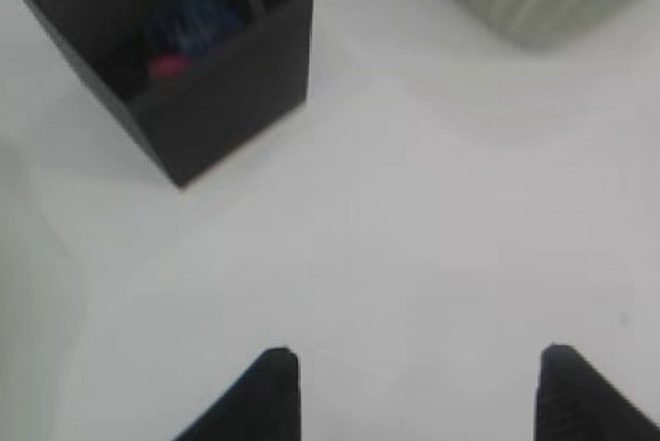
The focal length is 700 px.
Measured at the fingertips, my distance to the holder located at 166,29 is 0.22m.
